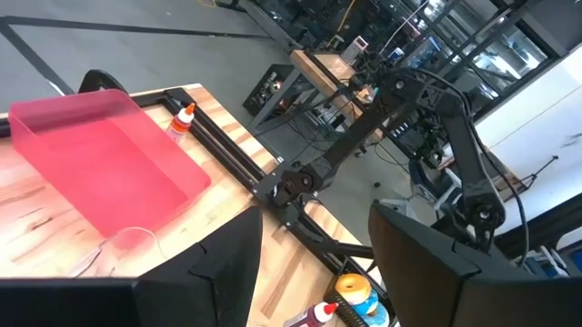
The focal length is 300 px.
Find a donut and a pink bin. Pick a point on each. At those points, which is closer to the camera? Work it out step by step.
Donut: pixel (352, 284), depth: about 61.4 cm
Pink bin: pixel (97, 148), depth: about 51.6 cm
Depths: 51.6 < 61.4
Closer to the camera: pink bin
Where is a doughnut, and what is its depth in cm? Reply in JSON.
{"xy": [365, 308], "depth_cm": 60.0}
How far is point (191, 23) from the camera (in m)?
3.358
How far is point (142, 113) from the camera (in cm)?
55.2
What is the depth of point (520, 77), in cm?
333.8
